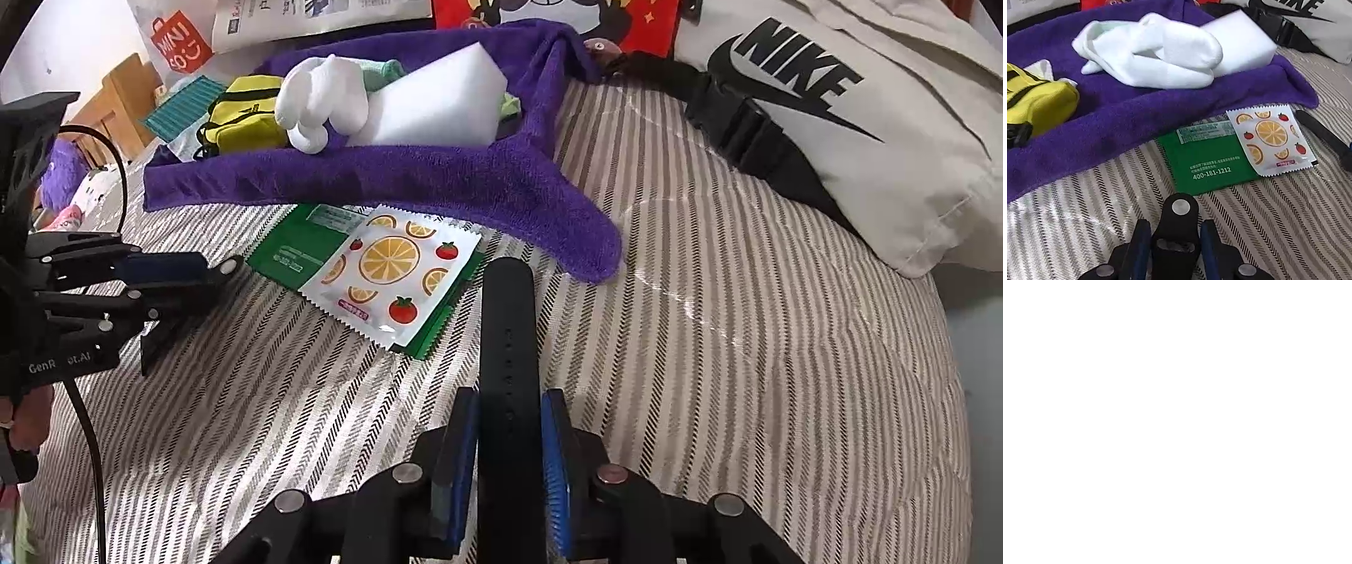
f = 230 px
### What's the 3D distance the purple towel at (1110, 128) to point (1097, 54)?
About 2.3 inches apart.

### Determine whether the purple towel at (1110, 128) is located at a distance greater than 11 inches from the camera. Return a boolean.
False

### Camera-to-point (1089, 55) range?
Depth: 5.7 inches.

